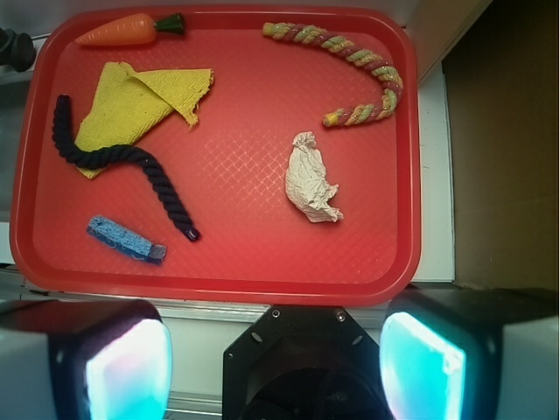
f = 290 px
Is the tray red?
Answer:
Yes, the tray is red.
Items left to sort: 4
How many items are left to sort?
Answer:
There are 4 items left to sort.
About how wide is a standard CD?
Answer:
About 12 centimeters.
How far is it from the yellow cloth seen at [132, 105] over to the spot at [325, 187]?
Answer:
Estimated: 0.207 m.
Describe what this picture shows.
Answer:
A red tray holds a toy carrot, a yellow cloth, a dark rope, a multicolored rope, a crumpled pale piece of material and a small blue object, with a gripper at the bottom edge.
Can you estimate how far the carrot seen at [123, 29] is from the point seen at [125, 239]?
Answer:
About 0.218 m, straight-line.
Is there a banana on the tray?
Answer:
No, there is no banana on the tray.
